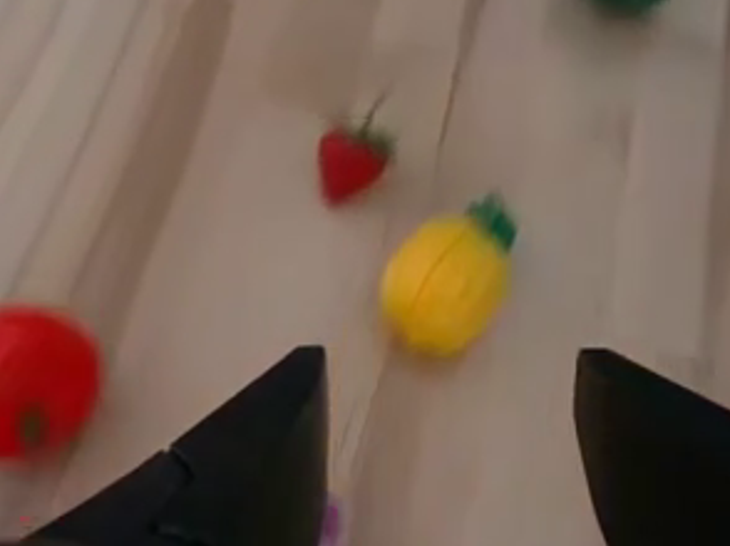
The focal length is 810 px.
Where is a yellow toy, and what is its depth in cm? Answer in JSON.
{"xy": [445, 276], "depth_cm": 31.5}
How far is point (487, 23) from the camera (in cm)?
42.6
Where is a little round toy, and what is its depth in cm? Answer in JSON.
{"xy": [16, 371], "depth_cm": 27.8}
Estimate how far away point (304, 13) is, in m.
0.418
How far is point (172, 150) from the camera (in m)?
0.377
